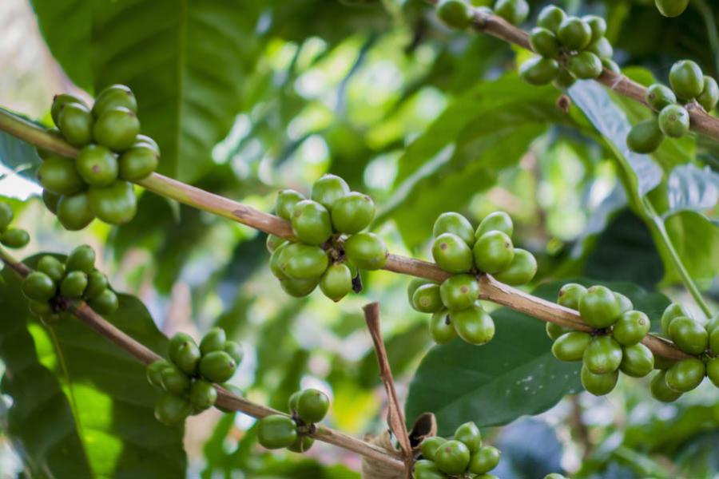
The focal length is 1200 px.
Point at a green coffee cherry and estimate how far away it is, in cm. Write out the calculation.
Location: (113, 202)
Edges: (89, 199), (137, 205)
Size in the image = sqrt((137 - 89)^2 + (205 - 199)^2) = 48 px
Physical size: about 1.3 cm
Depth = focal length * physical size / size in the image = 1200 * 1.3 / 48 = 32.5 cm
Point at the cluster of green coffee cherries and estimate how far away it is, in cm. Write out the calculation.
Location: (97, 160)
Edges: (79, 228), (114, 85)
Size in the image = sqrt((114 - 79)^2 + (228 - 85)^2) = 147 px
Physical size: about 4.0 cm
Depth = focal length * physical size / size in the image = 1200 * 4.0 / 147 = 32.7 cm
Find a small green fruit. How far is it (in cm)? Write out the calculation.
Location: (352, 212)
Edges: (334, 226), (371, 199)
Size in the image = sqrt((371 - 334)^2 + (226 - 199)^2) = 46 px
Physical size: about 1.3 cm
Depth = focal length * physical size / size in the image = 1200 * 1.3 / 46 = 33.9 cm
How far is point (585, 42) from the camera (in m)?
0.430
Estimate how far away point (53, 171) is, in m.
0.323
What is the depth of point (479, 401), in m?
0.474
